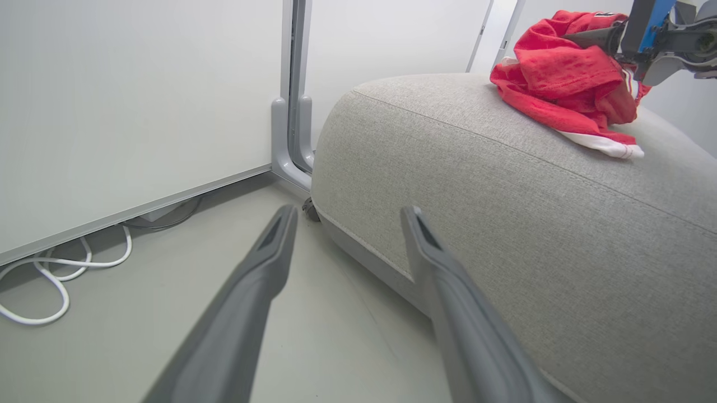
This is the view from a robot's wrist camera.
farther of the grey seat at [503, 185] and the grey post at [294, 112] ... grey post
farther of the clothing at [560, 73] and the spot at [273, 265] ... clothing at [560, 73]
farther of the spot at [240, 291] and the spot at [441, 133] ... spot at [441, 133]
farther of the spot at [273, 85] and the spot at [545, 295] ... spot at [273, 85]
